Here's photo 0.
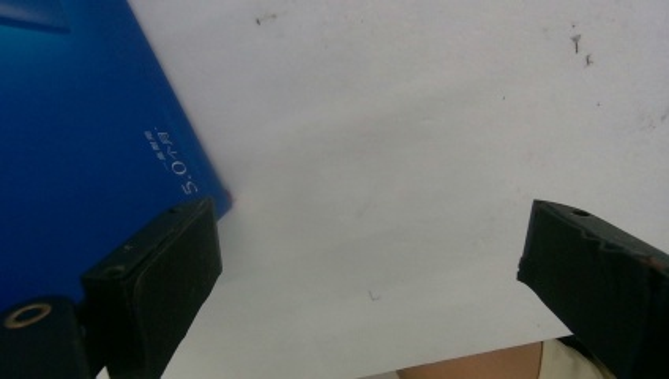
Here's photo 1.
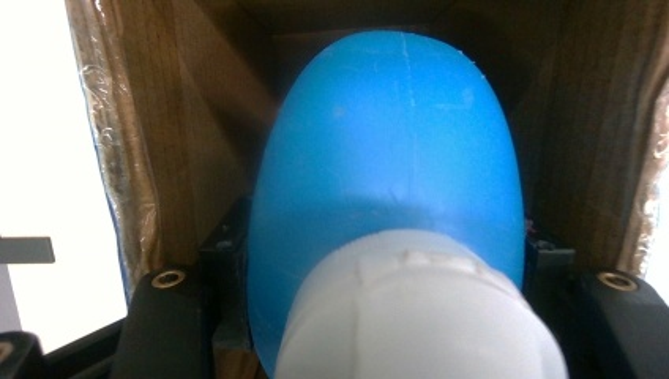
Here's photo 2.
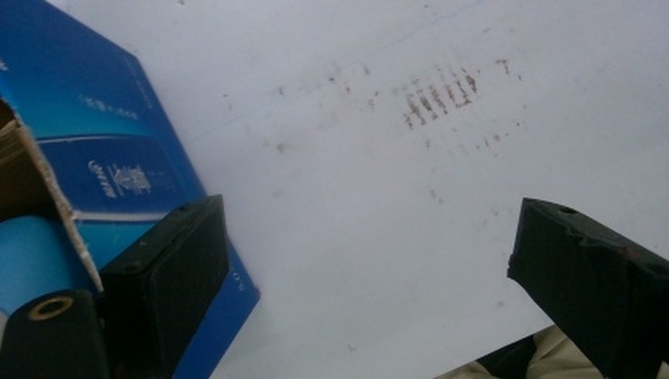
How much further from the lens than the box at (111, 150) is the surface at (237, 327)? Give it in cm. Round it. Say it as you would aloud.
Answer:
Five centimetres.
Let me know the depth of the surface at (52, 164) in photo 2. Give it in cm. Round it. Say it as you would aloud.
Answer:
Fifteen centimetres.
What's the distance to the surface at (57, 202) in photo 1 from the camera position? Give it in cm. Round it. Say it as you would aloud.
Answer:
Twenty-five centimetres.
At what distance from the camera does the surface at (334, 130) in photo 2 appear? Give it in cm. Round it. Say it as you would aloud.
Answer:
Thirty-one centimetres.
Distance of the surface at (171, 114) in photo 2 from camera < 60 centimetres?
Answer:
Yes.
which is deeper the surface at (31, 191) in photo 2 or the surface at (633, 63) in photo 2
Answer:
The surface at (633, 63) in photo 2.
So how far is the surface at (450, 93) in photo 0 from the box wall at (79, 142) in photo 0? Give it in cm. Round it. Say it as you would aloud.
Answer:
Fifteen centimetres.
